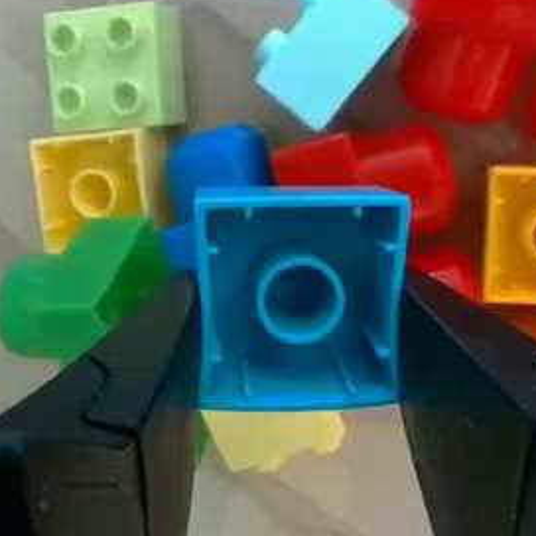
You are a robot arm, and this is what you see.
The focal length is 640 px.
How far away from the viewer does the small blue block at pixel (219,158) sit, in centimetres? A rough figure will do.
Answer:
It's roughly 16 centimetres from the lens.
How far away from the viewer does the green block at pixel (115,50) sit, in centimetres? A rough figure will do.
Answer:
It's roughly 17 centimetres from the lens.
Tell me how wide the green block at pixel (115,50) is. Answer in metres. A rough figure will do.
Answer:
It's about 0.04 metres across.
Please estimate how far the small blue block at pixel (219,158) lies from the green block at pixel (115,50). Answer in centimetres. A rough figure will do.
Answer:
I'd say 4 centimetres.
